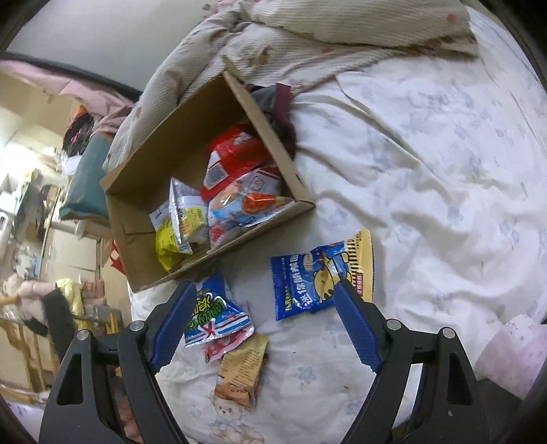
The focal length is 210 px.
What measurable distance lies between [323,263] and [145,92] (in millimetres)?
556

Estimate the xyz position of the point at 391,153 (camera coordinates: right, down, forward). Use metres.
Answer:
(0.144, -0.084, 0.198)

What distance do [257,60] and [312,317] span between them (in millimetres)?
507

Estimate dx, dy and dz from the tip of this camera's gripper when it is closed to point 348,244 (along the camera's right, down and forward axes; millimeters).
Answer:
(81, -19, 66)

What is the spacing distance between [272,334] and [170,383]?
259mm

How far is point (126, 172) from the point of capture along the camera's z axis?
0.277 meters

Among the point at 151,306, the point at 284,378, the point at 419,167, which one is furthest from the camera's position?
the point at 151,306

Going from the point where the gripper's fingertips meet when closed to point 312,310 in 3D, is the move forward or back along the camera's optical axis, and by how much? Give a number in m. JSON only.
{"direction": "forward", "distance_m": 0.073}

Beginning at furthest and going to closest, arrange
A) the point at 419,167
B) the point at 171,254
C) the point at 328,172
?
the point at 171,254 → the point at 328,172 → the point at 419,167

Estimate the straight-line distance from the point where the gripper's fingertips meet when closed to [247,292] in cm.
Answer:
15.3

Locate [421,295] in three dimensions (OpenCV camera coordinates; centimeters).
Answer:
(15.1, 6.7, 15.5)

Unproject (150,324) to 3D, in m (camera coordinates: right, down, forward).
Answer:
(-0.049, 0.041, 0.073)

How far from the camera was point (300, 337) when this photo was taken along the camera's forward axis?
214mm

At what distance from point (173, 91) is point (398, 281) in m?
0.584

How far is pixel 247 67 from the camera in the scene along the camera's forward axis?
1.278ft

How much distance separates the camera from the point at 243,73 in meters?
0.397

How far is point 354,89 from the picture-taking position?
0.249 meters

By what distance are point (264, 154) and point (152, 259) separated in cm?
25.9

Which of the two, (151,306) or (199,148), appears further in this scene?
(151,306)

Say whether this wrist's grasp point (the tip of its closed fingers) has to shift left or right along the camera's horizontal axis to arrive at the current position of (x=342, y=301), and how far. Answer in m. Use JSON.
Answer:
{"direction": "right", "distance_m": 0.038}

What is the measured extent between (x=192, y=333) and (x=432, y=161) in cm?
35.4

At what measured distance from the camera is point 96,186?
55.6 centimetres

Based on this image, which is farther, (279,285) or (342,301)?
(279,285)

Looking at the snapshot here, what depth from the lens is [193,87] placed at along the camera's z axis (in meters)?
0.438

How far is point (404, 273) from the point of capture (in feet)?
0.560

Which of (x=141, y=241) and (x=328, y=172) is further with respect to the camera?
(x=141, y=241)

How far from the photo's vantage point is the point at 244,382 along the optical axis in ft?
0.663
